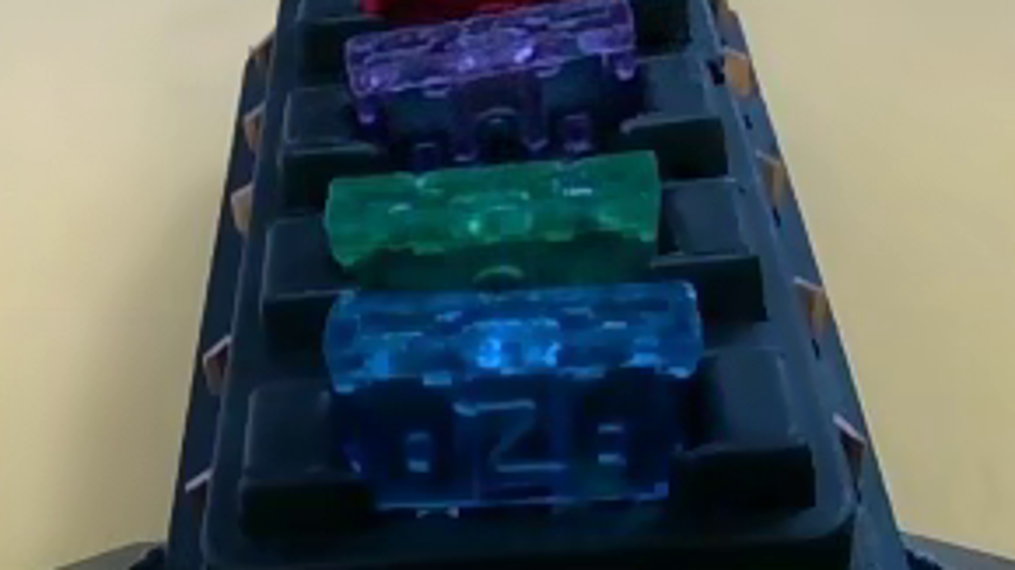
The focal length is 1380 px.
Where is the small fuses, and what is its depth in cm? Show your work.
Position in the image: (495, 201)
Edges: (331, 243), (659, 213)
Size in the image = √((659 - 331)² + (243 - 213)²) = 329 px
True size ≈ 2.3 cm
Depth = focal length · true size / size in the image = 1380 · 2.3 / 329 = 9.6 cm
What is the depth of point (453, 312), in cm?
8.3
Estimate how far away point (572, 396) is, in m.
0.08
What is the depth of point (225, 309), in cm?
11.9
